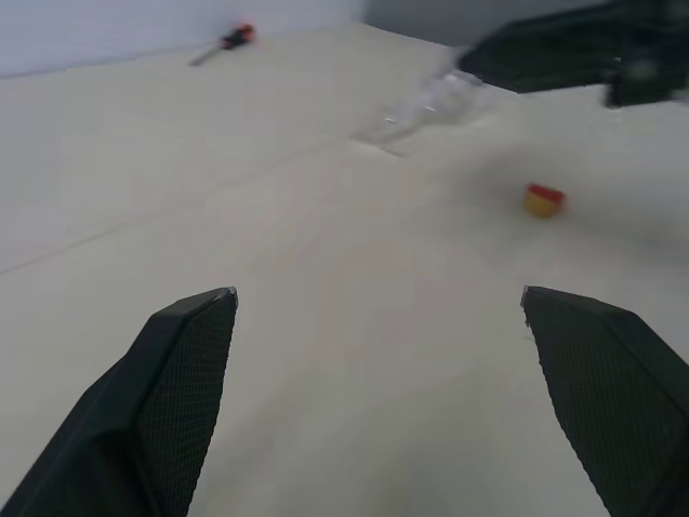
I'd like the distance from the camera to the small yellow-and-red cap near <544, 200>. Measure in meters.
0.311 m.
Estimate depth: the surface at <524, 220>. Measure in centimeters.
31.2 cm.
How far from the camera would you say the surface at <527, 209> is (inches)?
12.7 in.
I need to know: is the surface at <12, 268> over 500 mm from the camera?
No.
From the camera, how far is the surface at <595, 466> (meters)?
0.074 m.
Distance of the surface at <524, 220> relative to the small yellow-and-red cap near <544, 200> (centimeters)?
2.0 cm.
